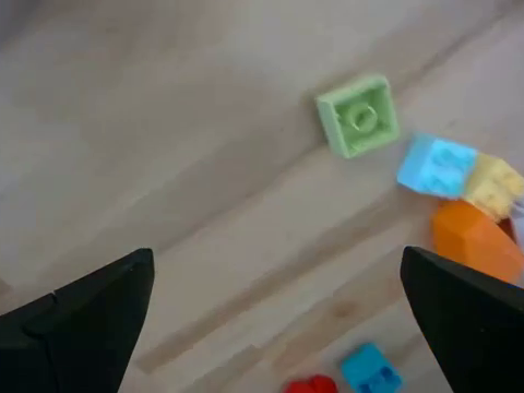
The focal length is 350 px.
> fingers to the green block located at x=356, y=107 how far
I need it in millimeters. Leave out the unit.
103
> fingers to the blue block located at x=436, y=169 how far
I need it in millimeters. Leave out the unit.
139
